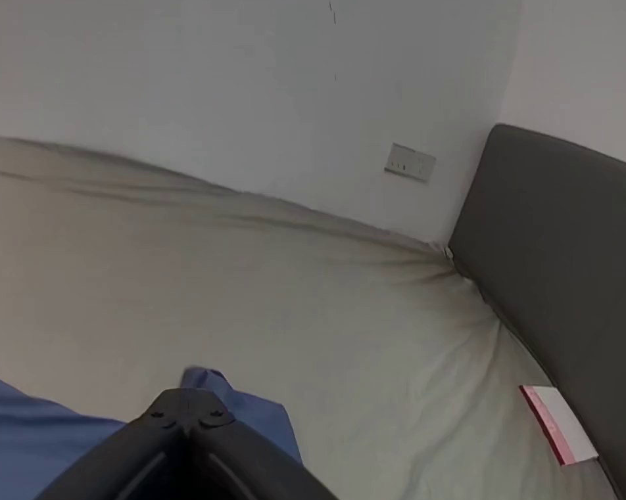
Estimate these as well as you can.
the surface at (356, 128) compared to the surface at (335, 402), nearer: the surface at (335, 402)
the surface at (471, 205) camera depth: 124.7 cm
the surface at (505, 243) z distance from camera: 105.0 cm
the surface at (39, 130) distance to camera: 99.6 cm
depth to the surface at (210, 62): 101.8 cm
